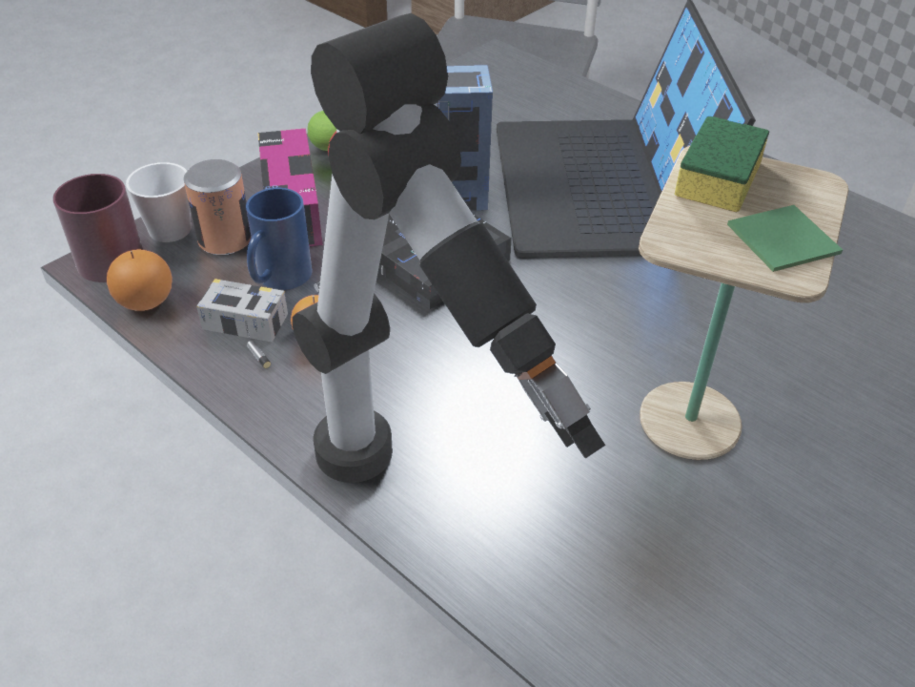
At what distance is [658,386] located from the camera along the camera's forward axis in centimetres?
108.9

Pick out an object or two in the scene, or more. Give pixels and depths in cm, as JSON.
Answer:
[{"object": "box", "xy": [471, 129], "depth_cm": 125.1}, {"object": "laptop", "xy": [614, 161], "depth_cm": 141.7}]

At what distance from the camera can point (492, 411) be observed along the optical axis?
106.7cm

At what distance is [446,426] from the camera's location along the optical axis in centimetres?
104.9

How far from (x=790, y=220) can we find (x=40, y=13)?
12.061 feet

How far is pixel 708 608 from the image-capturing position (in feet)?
2.918

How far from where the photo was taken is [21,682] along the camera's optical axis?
5.643 feet

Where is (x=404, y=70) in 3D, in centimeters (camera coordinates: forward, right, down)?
(61.0, -3.5, -17.9)

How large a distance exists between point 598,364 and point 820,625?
1.264 feet

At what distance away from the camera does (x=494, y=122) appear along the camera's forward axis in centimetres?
151.9

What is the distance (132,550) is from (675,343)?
4.249 feet

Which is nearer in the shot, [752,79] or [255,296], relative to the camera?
[255,296]

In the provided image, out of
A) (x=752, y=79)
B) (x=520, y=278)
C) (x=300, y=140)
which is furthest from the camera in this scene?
(x=752, y=79)

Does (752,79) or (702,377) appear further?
(752,79)

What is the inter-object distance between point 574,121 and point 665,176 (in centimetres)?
22.6

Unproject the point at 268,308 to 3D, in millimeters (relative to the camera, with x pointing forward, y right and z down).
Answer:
(1129, -230, -42)

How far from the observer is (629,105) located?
156.3 cm

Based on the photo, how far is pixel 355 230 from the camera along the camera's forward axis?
0.733 m
